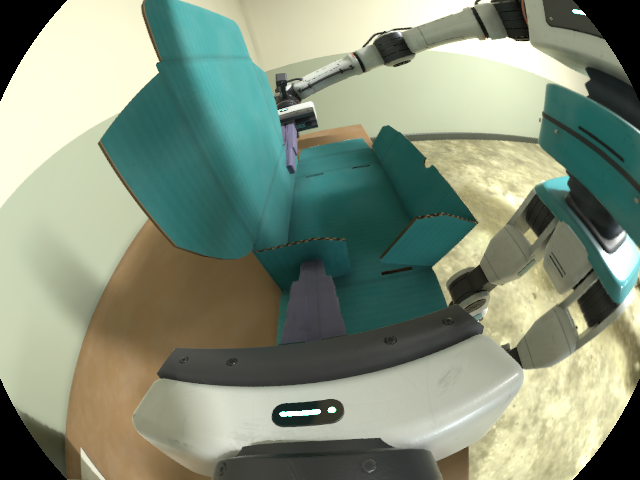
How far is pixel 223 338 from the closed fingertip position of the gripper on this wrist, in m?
0.134

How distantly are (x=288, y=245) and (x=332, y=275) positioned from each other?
69mm

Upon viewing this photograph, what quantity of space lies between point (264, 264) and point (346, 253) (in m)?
0.080

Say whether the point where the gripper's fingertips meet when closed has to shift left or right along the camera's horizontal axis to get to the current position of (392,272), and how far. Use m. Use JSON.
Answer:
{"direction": "right", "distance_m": 0.087}

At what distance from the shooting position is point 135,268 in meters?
0.353

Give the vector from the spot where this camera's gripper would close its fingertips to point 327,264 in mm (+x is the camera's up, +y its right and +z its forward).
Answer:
(7, 14, 6)

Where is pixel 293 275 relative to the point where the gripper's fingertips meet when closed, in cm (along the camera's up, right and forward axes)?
(-0.6, -2.1, 1.1)

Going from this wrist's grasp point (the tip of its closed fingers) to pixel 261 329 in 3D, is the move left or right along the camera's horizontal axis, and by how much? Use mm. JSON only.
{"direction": "left", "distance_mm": 58}

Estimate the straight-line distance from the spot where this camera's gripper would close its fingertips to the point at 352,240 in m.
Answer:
0.081

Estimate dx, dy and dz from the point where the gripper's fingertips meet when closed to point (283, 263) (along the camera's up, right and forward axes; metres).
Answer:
(0.009, -0.029, -0.006)

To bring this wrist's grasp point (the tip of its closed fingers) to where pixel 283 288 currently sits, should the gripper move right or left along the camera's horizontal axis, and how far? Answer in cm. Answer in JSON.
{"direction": "left", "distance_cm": 3.5}

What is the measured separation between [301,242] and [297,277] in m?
0.053

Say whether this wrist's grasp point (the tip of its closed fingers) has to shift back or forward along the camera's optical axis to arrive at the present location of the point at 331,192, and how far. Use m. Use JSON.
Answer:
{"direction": "forward", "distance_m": 0.138}

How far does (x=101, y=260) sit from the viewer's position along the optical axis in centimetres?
34.7

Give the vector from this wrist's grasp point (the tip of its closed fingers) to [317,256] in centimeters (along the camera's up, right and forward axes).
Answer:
(1.6, 0.4, -0.5)

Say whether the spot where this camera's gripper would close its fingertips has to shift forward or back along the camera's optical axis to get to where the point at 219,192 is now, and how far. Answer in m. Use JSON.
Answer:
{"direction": "back", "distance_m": 0.067}

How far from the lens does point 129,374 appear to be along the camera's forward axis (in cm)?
17.6

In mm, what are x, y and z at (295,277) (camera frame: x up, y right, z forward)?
(-40, -26, 219)

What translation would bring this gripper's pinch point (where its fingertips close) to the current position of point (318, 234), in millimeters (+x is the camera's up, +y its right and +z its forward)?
(39, 4, 78)

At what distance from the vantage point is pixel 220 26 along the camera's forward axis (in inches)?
5.04
